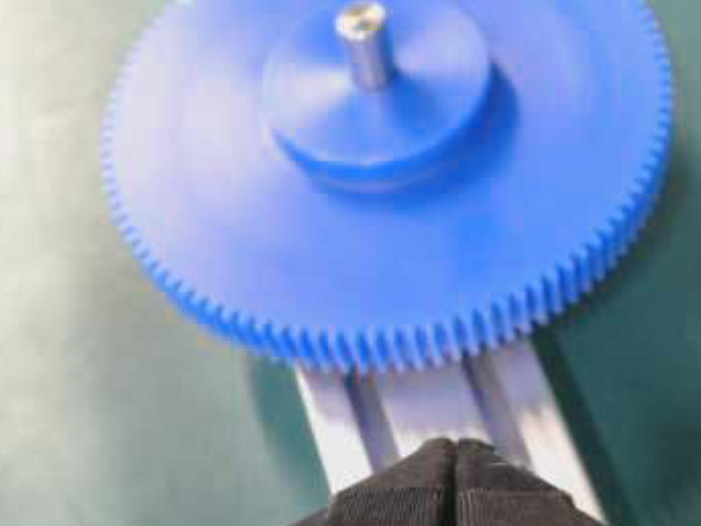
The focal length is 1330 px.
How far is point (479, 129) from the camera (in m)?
0.330
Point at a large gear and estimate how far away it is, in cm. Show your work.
Location: (339, 223)
Endpoints: (102, 151), (667, 151)
Apparent span = 667 - 102 = 565 px
True span: about 14.5 cm
Distance from the camera = focal length * true span / apparent span = 1330 * 14.5 / 565 = 34.1 cm
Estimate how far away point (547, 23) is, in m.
0.345
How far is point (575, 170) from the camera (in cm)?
32.2
